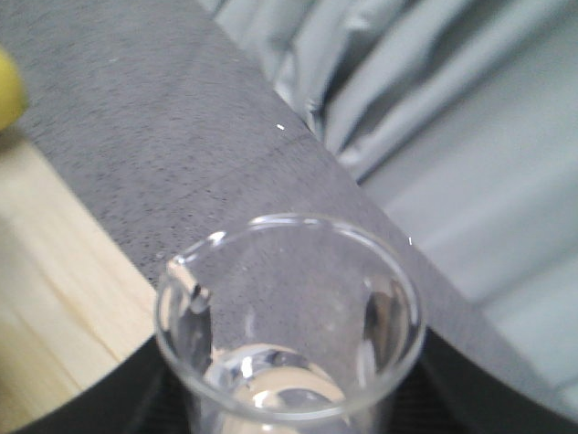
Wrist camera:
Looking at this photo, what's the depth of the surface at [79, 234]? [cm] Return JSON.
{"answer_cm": 28.6}

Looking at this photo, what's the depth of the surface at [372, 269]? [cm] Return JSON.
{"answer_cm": 11.1}

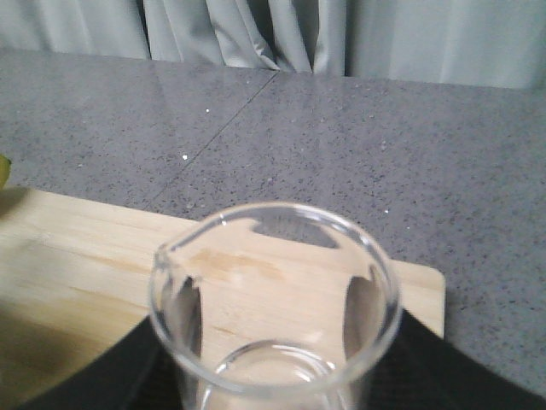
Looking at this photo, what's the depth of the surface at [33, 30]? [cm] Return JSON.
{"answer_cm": 66.3}

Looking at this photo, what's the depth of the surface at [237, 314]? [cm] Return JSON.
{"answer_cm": 11.6}

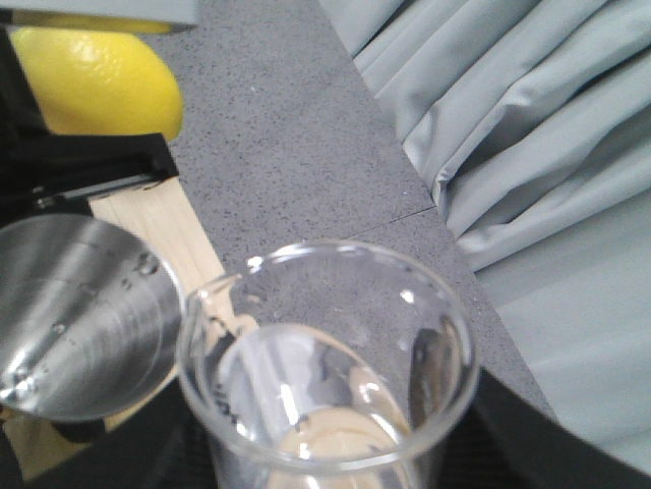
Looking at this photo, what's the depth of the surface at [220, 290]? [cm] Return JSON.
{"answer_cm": 10.0}

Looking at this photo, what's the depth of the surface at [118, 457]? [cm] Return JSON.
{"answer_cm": 7.0}

